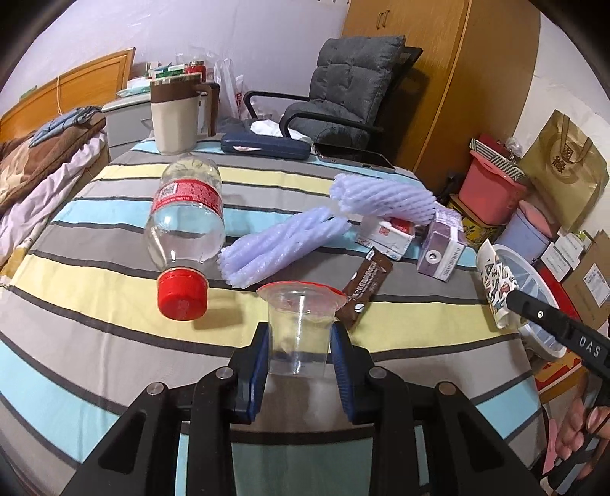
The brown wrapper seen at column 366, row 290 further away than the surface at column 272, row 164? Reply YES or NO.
NO
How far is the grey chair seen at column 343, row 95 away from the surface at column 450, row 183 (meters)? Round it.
Approximately 0.49 meters
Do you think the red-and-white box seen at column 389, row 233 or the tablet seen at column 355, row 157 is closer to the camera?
The red-and-white box
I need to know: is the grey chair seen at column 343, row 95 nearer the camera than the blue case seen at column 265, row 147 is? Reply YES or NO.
NO
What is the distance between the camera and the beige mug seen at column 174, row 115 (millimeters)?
Approximately 259 millimeters
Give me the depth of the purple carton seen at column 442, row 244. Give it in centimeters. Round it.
Approximately 19 centimeters
